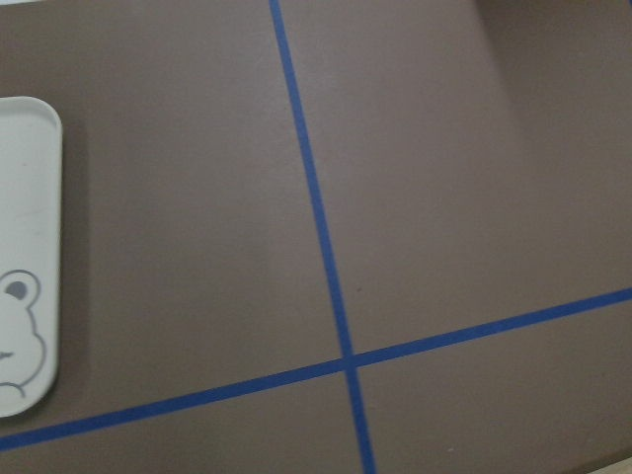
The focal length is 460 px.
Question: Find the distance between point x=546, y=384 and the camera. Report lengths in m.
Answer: 0.389 meters

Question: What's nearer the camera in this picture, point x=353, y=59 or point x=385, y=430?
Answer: Point x=385, y=430

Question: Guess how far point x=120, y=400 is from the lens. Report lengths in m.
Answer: 0.352 meters

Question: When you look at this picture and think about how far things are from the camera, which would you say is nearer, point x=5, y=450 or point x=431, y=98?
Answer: Point x=5, y=450

